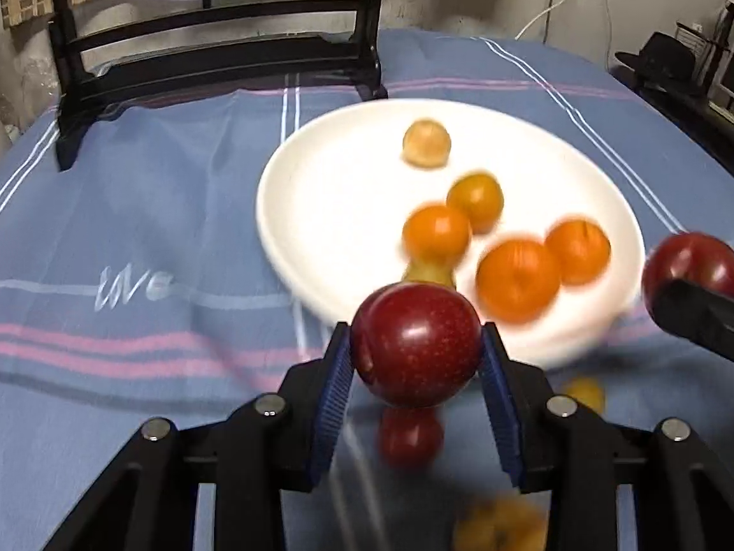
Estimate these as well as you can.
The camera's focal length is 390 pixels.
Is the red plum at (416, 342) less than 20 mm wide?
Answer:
no
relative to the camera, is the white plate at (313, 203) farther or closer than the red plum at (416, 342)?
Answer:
farther
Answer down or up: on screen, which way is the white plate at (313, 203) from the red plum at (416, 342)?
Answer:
up
